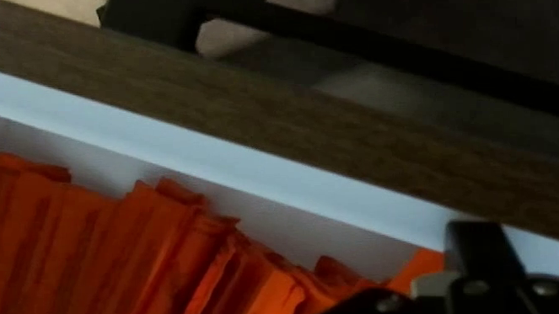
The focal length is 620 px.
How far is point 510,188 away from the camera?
14.2 centimetres

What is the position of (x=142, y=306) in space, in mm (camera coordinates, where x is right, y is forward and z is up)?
(-53, 249, -59)

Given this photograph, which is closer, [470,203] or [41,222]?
[470,203]

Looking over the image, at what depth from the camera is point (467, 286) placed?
12.2 centimetres

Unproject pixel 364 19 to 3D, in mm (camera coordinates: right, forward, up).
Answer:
(146, 1058, 232)

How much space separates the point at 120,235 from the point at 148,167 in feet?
0.098

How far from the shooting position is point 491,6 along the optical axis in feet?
3.311

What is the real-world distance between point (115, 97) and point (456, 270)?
3.76 inches

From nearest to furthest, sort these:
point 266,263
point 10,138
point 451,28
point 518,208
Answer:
point 518,208 → point 266,263 → point 10,138 → point 451,28

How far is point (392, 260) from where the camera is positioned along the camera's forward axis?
0.236m

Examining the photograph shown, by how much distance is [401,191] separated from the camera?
147 mm

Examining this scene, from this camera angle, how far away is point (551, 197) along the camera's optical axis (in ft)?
0.458

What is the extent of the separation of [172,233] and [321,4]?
0.883 m

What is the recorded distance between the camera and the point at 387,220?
16.0 cm

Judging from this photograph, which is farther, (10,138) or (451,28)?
(451,28)

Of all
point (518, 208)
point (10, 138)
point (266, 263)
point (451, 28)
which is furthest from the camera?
point (451, 28)

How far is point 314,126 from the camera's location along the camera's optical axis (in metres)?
0.156

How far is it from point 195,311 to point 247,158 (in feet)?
0.326

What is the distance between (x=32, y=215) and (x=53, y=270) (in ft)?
0.078

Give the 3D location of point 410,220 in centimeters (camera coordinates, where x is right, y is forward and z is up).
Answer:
(3.4, 15.6, -1.7)

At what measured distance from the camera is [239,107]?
0.525ft

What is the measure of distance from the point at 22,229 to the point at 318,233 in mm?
121

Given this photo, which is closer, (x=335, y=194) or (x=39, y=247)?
(x=335, y=194)
